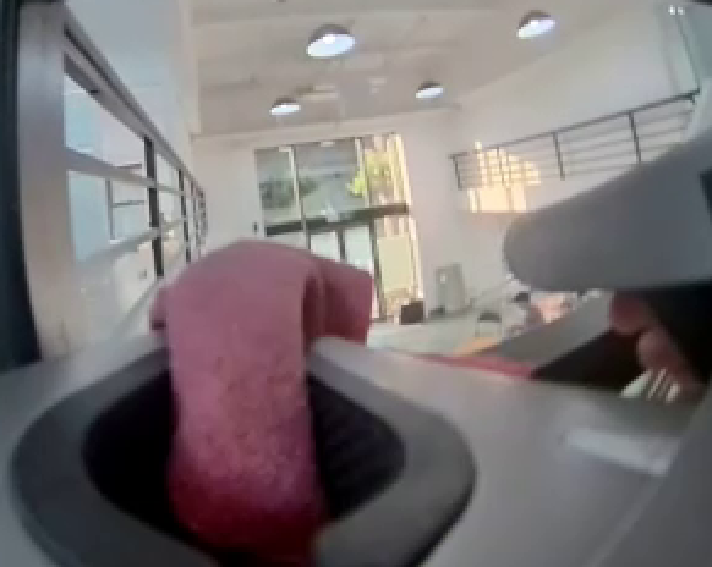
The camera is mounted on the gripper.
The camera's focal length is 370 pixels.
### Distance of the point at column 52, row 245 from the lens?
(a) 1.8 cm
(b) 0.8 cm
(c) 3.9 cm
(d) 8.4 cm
(d)

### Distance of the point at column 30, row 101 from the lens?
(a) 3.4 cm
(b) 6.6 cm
(b)

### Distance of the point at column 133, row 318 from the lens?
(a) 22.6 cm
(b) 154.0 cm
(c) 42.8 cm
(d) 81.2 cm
(d)

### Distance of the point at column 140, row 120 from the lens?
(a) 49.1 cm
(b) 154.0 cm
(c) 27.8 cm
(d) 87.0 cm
(d)

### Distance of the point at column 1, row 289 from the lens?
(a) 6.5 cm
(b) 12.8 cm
(a)

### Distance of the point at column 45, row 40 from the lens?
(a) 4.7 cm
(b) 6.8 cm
(b)

